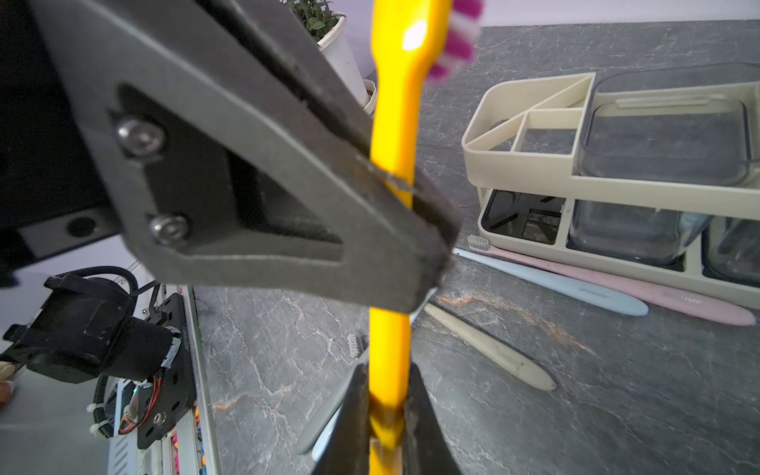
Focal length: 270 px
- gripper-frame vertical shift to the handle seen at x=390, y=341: Up by 3.4 centimeters
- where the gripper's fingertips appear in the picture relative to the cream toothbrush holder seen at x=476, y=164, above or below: Below
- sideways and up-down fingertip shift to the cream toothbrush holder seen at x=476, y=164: Right by 6.7 centimeters and up by 4.2 centimeters
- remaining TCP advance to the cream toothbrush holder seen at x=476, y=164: 13.1 centimeters
